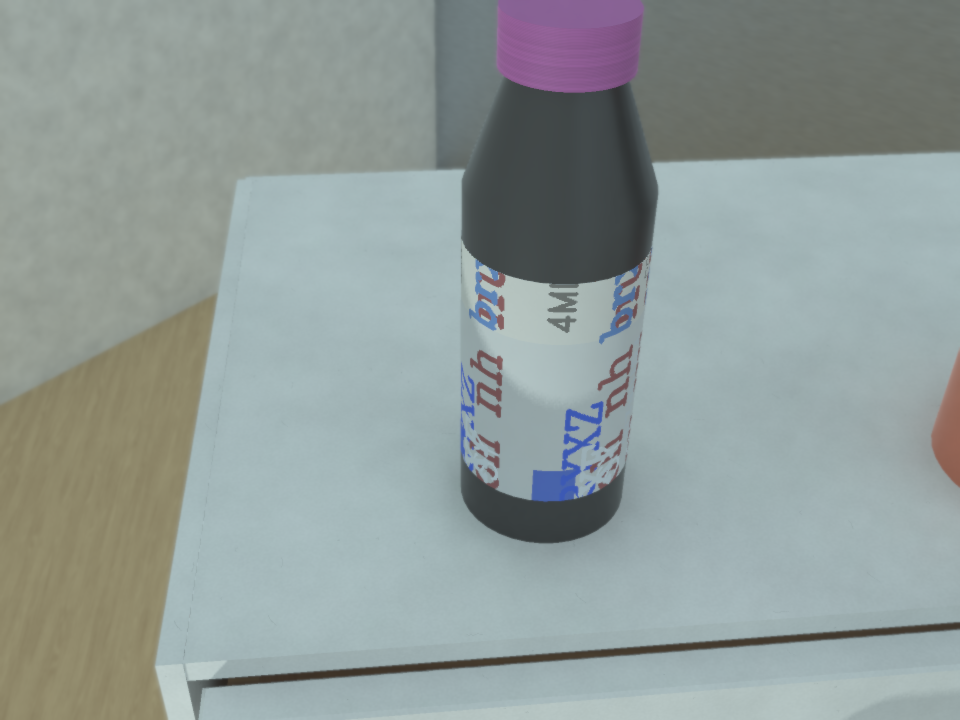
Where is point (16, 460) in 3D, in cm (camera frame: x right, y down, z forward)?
(-114.2, 24.8, 267.3)

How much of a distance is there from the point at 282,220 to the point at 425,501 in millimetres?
170

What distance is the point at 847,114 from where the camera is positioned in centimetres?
285.3

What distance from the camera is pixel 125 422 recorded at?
279.9 centimetres

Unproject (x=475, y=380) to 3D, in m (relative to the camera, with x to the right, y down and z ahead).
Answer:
(-0.001, 0.005, 0.264)

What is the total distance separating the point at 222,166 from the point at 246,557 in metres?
3.005

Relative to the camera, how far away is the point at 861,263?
0.401 metres

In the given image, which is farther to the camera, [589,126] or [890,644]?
[890,644]

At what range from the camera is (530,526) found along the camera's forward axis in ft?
0.916

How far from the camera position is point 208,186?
3125mm

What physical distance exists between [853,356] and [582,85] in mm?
177

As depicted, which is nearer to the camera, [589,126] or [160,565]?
[589,126]

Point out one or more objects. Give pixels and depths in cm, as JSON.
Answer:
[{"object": "bottle", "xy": [555, 271], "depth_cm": 23.4}]

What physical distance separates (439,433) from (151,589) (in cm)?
218.9

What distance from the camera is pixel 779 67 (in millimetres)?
2915

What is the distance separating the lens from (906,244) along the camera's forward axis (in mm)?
414

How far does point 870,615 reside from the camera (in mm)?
266

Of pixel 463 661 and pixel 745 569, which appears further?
pixel 463 661
